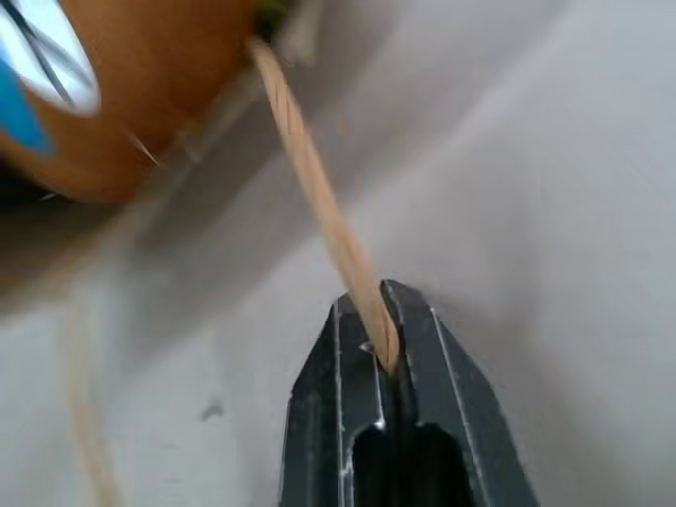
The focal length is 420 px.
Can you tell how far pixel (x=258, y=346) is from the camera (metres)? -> 0.119 metres.
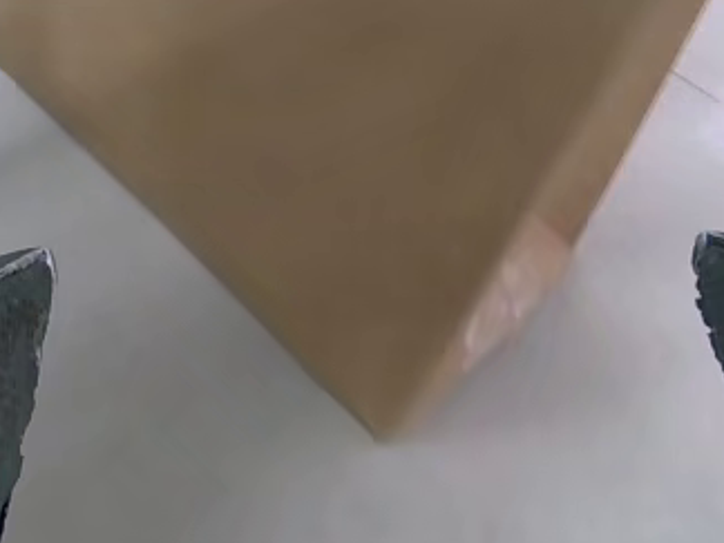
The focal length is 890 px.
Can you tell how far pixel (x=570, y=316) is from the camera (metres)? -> 0.283 metres.
